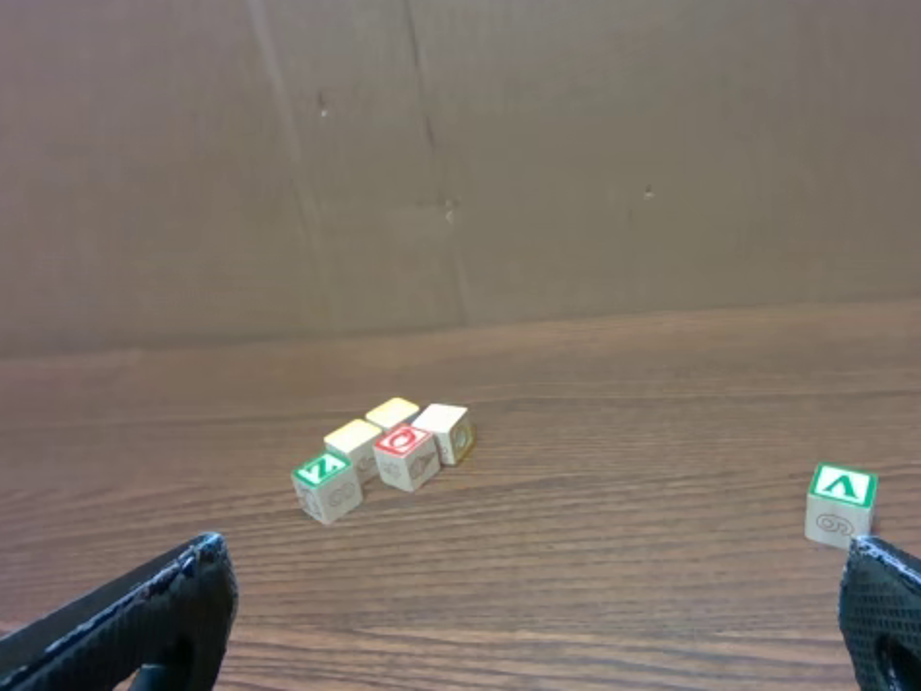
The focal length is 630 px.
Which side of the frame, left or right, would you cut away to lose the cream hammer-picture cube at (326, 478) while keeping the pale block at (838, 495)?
left

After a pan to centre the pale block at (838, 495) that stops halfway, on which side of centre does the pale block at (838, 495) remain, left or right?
right

